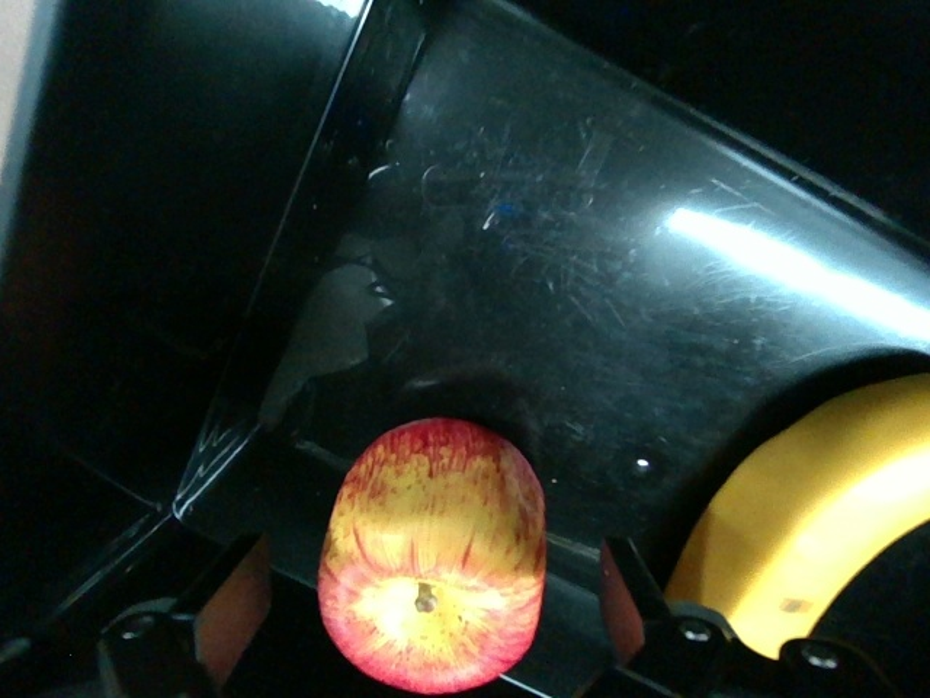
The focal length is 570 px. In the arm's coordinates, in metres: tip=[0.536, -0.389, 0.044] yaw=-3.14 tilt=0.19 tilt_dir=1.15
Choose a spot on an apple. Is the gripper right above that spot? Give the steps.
Apple: pixel (432, 569)
Where the gripper would land: (434, 568)
Error right in the image: about 0.002 m
Error up in the image: about 0.014 m
Image right, in the arm's axes = (cos(yaw), sin(yaw)) = (cos(-3.14), sin(-3.14)) = (-1.000, -0.002)
Image up, in the arm's axes = (-sin(yaw), cos(yaw)) = (0.002, -1.000)
Move = error right * image right + error up * image up = 0.002 * (-1.000, -0.002) + 0.014 * (0.002, -1.000) = (-0.002, -0.014) m
Target = tip + move = (0.536, -0.389) + (-0.002, -0.014) = (0.534, -0.403) m
Distance to move = sqrt((-0.002)^2 + (-0.014)^2) = 0.014 m
Lined up (within 0.02 m)? 0.014 < 0.02, so yes
